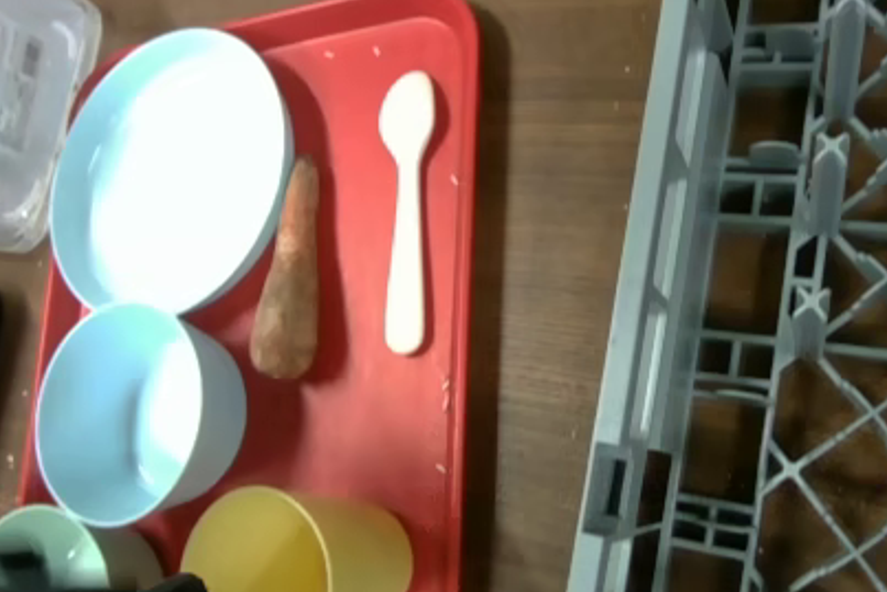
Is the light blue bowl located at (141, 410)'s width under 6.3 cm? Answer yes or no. No.
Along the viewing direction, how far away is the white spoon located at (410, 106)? Roughly 39.1 cm.
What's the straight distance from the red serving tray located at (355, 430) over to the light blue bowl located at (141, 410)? Roughly 15.0 cm.
